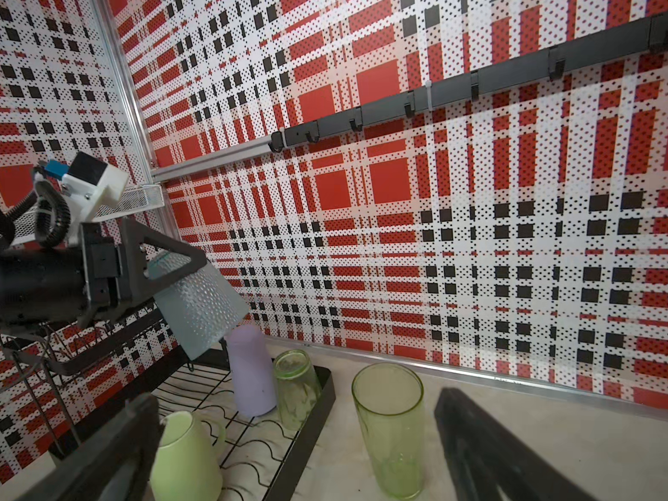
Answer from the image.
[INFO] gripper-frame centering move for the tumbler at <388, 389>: 12 cm right, 23 cm down
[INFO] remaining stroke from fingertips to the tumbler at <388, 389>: 20 cm
